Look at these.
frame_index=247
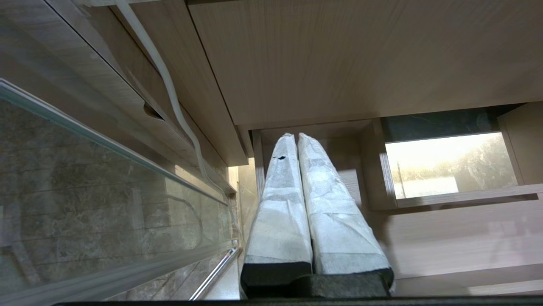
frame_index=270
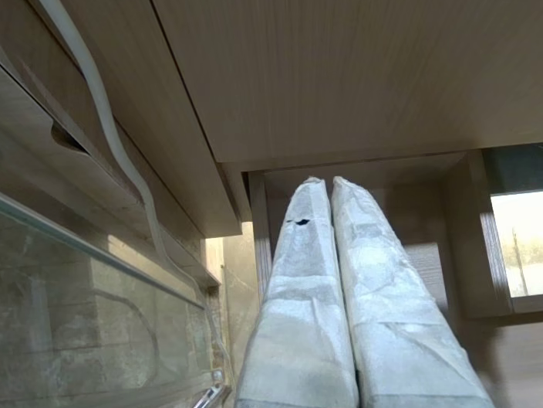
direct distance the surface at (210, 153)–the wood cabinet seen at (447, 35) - 139 millimeters
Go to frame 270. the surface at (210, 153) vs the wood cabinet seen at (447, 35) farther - the surface at (210, 153)
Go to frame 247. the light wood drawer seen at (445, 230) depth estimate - 397 millimeters
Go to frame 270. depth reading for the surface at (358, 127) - 271 millimeters
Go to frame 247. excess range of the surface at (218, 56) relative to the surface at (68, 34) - 59 millimeters
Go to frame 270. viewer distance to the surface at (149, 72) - 202 millimeters
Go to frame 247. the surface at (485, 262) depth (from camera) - 392 millimeters
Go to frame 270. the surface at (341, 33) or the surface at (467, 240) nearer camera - the surface at (341, 33)
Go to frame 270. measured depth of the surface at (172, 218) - 334 millimeters
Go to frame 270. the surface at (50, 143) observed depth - 191 millimeters
